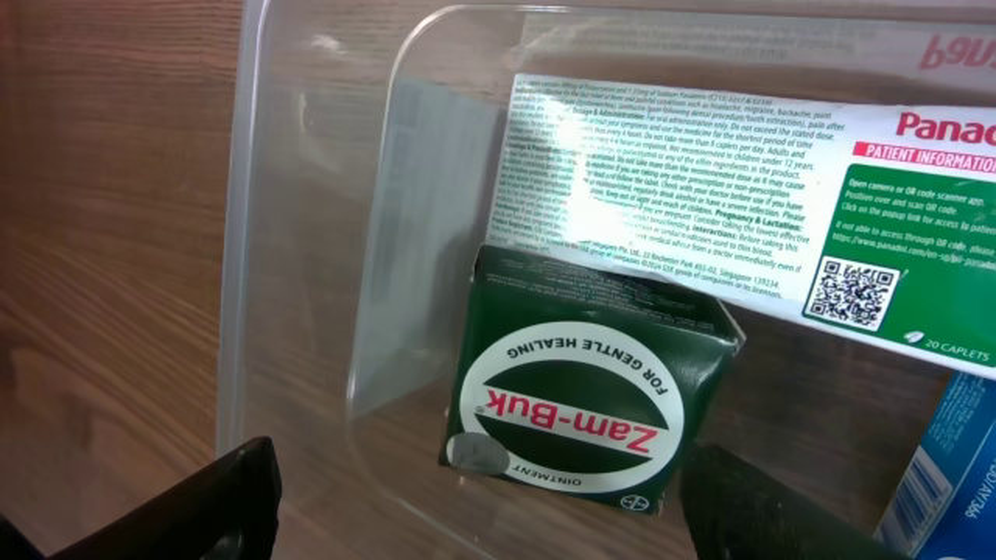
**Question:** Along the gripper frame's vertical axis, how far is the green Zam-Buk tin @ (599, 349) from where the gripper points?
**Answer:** up by 0.7cm

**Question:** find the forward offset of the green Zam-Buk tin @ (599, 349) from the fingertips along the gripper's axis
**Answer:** approximately 2.8cm

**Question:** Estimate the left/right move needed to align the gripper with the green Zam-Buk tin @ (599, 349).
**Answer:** right by 2.5cm

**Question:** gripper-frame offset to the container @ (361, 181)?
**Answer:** left by 5.6cm, then up by 2.0cm, then forward by 13.7cm

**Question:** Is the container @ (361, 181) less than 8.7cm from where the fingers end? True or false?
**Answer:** false

